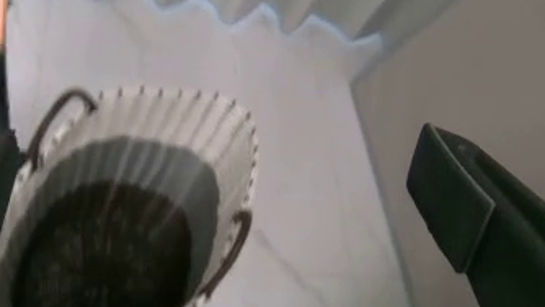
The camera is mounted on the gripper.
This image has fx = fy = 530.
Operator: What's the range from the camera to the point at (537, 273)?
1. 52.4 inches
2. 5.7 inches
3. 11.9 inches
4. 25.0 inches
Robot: 2.
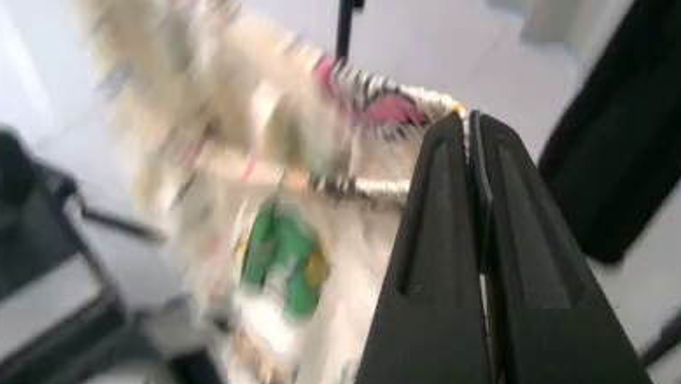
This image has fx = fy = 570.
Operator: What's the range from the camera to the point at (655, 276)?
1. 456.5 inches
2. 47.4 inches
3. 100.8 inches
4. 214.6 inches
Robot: 2.
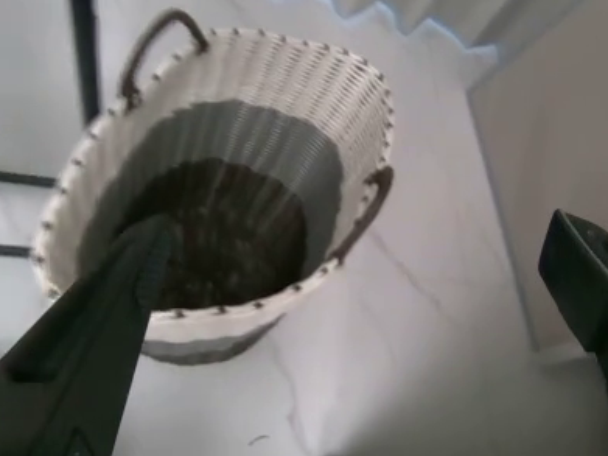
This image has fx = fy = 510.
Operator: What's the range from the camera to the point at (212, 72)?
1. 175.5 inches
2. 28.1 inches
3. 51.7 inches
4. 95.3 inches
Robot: 2.
